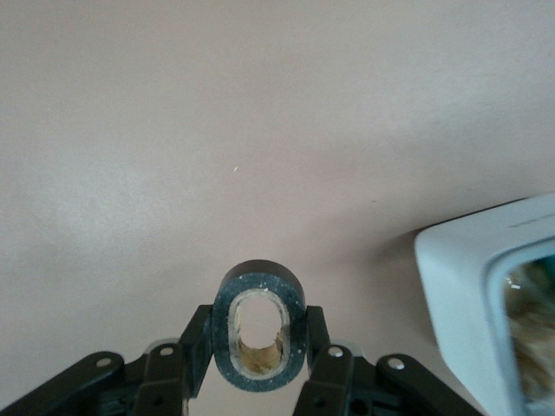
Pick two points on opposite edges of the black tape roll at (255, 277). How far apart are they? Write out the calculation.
Actual size ≈ 5.8 cm
Edge pixels: (258, 260), (258, 391)
Size in the image = 391 - 260 = 131 px
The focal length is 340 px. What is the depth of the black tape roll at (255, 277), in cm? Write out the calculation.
Distance = focal length * actual size / size in the image = 340 * 5.8 / 131 = 15.1 cm
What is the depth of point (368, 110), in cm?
30.2
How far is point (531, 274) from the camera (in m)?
0.240
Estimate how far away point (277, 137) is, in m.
0.303
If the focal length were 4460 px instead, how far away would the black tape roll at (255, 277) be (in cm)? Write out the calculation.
Distance = focal length * actual size / size in the image = 4460 * 5.8 / 131 = 197.5 cm
